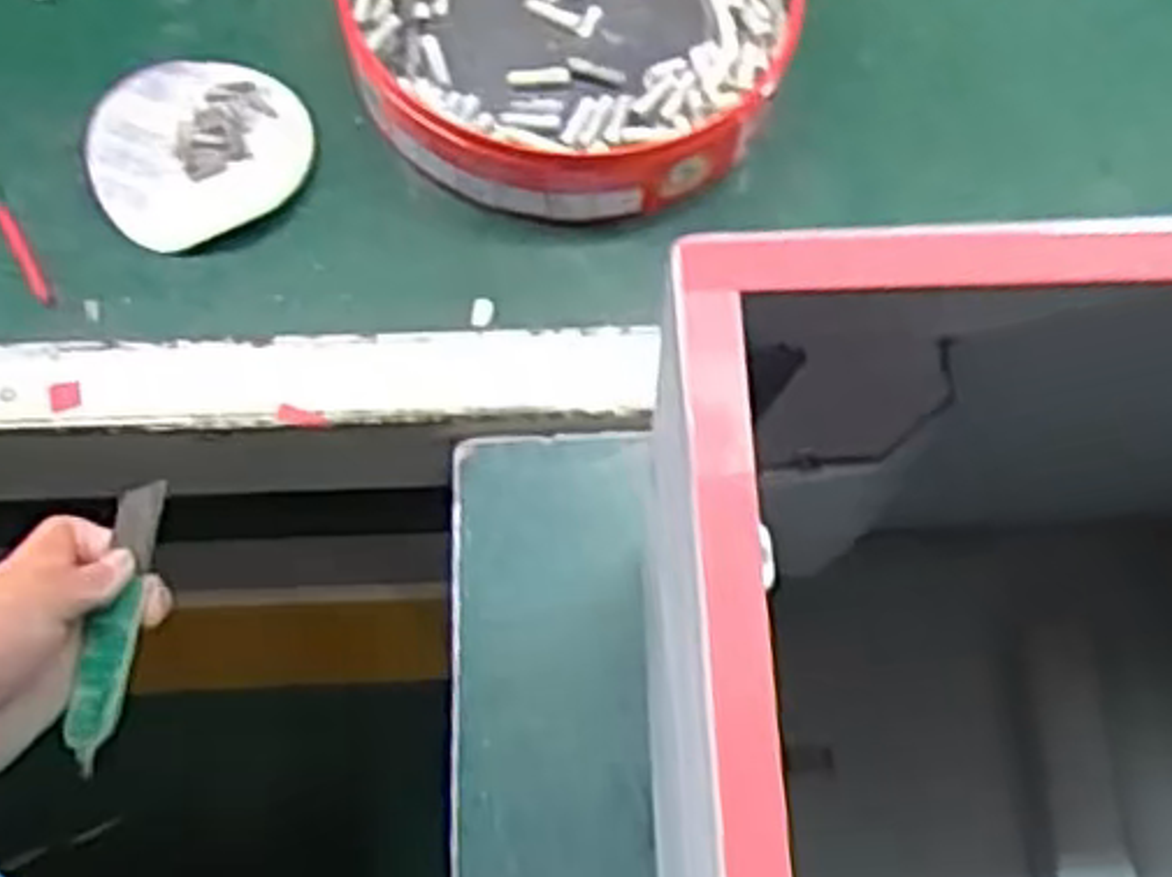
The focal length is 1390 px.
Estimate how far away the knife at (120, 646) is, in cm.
57.3
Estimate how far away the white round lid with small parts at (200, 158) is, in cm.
76.3
